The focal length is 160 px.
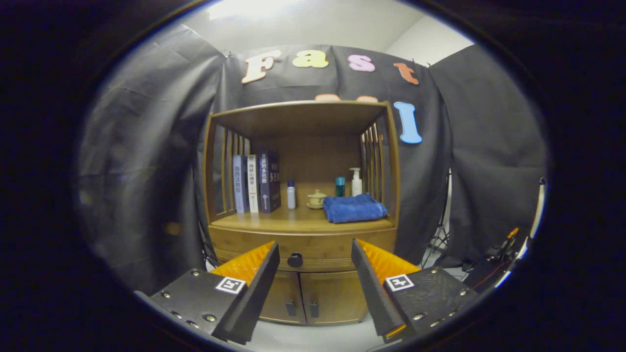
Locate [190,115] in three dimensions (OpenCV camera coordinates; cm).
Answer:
(-72.5, -44.5, 61.9)

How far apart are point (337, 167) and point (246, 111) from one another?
19.29 inches

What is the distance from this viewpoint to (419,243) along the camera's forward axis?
2.803ft

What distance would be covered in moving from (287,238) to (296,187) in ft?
1.30

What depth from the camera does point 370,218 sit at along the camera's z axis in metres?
0.43

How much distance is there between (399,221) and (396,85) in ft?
3.31

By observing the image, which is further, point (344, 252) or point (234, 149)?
point (234, 149)

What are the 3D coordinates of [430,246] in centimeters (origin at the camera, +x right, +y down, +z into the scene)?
(87.9, 57.2, 91.5)

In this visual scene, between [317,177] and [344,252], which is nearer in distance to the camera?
[344,252]

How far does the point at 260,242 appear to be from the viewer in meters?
0.39

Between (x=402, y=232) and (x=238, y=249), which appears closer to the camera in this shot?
(x=238, y=249)

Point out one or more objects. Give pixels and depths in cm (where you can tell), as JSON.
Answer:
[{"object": "bright light", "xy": [244, 7]}, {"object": "pale ceiling", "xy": [313, 24]}, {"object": "cabinet", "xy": [313, 293], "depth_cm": 40.0}, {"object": "floor", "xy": [313, 337]}, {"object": "thin stand", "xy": [439, 234], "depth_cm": 89.0}]

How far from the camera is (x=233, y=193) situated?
1.907ft

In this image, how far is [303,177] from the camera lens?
0.76 m

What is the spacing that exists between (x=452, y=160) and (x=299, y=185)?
103.8 centimetres

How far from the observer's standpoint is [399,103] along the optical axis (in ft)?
2.57

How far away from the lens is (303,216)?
537 millimetres

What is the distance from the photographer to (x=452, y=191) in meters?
0.80
